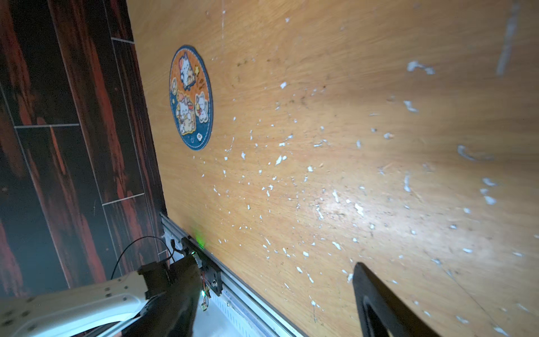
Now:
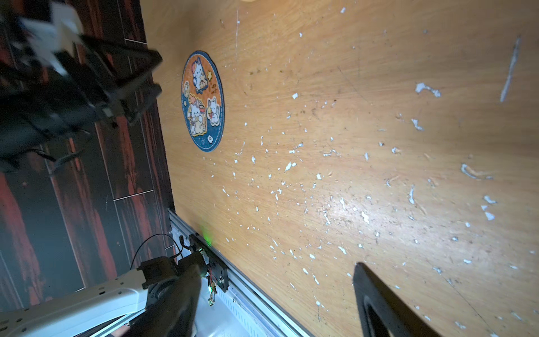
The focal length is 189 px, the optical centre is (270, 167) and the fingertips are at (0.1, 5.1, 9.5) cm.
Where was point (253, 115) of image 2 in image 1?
[241, 109]
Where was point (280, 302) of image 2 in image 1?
[275, 304]
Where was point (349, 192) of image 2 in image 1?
[342, 184]
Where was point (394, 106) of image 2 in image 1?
[385, 89]
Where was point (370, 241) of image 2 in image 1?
[365, 235]
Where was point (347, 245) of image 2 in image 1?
[341, 240]
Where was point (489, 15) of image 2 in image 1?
out of view
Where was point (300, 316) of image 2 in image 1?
[295, 317]
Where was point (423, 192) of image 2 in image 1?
[418, 178]
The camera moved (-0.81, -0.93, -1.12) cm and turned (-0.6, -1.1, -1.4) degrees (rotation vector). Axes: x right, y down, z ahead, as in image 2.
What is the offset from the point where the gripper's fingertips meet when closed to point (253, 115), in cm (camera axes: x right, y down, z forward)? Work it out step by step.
Same point in image 1: (241, 109)
Lens distortion: small
Corrected for the turn = (241, 109) rotated by (0.6, 1.1, 1.4) degrees = (246, 106)
Shift in y = 106 - 115 = -9 px, too small to triangulate
Estimated depth ≈ 27.3 cm
Right of the camera ≈ -2.5 cm
Down from the camera ≈ -7.0 cm
From the fingertips = (right, down, depth) - fingertips = (-2.5, -7.0, 27.3) - (0.1, 5.1, 9.5) = (-2.6, -12.1, 17.8) cm
Between the fingers? no
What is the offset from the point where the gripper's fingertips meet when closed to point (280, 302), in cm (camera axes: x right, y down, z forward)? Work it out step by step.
Same point in image 1: (275, 304)
Lens distortion: small
Corrected for the turn = (275, 304) rotated by (0.6, 1.1, 1.4) degrees = (275, 301)
Shift in x = 275 - 280 = -5 px, too small to triangulate
Estimated depth ≈ 31.3 cm
Right of the camera ≈ 1.7 cm
Down from the camera ≈ 20.9 cm
From the fingertips = (right, down, depth) - fingertips = (1.7, 20.9, 31.3) - (0.1, 5.1, 9.5) = (1.6, 15.8, 21.8) cm
Between the fingers? no
